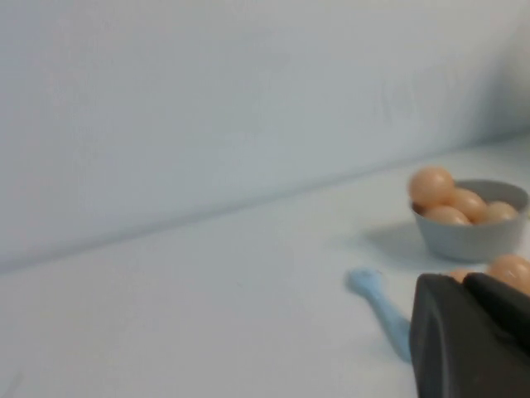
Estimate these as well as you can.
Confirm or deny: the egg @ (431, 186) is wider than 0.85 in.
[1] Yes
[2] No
1
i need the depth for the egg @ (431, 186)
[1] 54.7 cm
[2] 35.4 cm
1
